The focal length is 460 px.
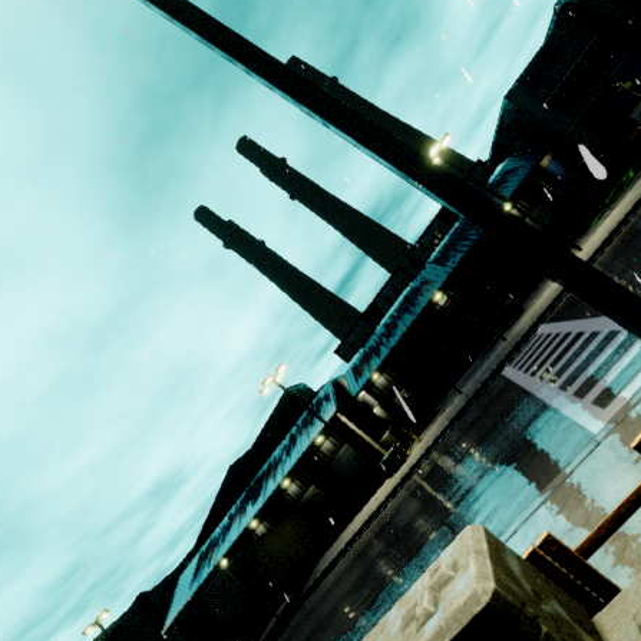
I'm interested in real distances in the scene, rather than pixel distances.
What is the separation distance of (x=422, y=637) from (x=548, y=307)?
21588mm

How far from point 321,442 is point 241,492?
29.6 feet

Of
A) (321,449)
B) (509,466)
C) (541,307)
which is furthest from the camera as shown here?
(321,449)

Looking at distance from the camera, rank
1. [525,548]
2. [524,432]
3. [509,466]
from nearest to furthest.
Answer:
[525,548]
[509,466]
[524,432]

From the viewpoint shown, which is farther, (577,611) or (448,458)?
(448,458)

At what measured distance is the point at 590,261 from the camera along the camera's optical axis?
21226 mm

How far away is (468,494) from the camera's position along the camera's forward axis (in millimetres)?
11980

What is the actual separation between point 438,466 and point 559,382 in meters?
7.77

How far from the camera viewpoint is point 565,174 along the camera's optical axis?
3855 cm

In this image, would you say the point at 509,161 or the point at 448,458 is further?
the point at 509,161

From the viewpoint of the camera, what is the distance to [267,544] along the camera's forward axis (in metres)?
27.5

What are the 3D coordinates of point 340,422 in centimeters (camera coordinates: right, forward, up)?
(160, 3789, -871)

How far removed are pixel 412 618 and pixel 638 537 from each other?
3.24m

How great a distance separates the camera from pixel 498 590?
2.40 m

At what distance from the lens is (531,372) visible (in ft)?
52.7

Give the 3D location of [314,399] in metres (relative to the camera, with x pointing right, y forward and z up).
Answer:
(-0.57, 38.46, -6.86)

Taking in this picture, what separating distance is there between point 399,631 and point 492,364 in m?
22.6

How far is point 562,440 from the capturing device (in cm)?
904

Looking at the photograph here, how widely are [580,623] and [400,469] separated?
24.5 m

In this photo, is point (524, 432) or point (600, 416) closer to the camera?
point (600, 416)

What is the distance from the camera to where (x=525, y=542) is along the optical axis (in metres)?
6.62

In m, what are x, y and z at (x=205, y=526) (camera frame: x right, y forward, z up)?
(-10.72, 40.73, -19.28)

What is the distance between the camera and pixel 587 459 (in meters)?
6.90
